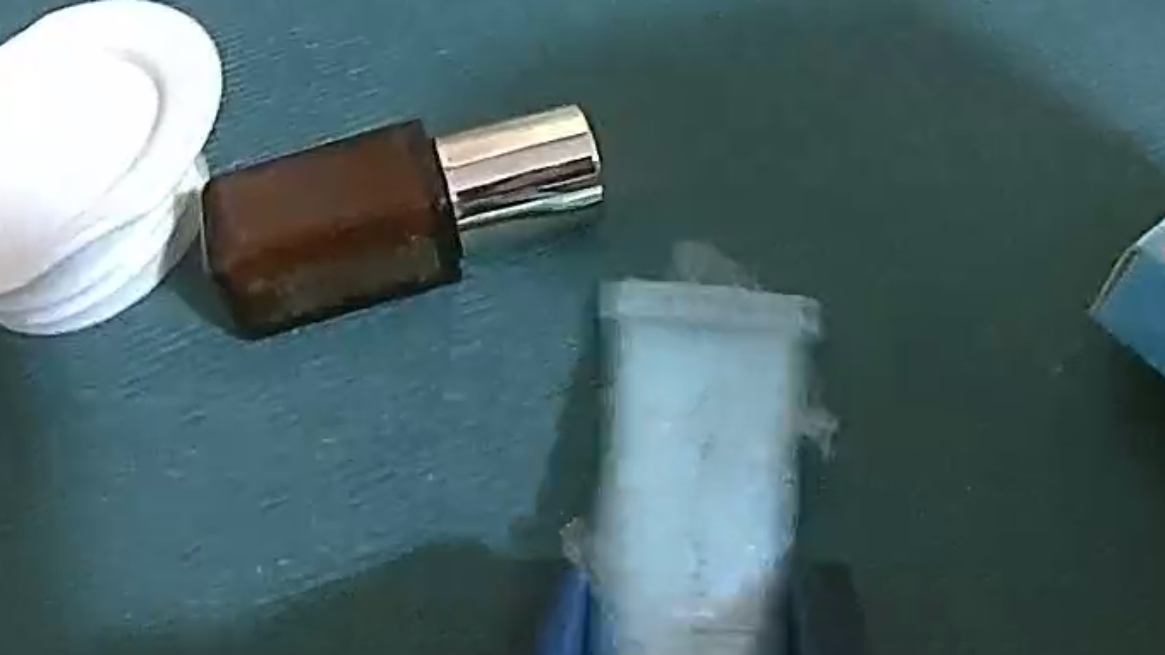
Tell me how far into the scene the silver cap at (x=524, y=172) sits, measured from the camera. The camera is 14.9 cm from the silver cap at (x=524, y=172).
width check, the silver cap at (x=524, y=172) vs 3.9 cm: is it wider no
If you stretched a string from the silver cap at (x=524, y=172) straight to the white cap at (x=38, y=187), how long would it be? About 8.0 cm apart.
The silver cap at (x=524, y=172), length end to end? Roughly 2.2 cm.
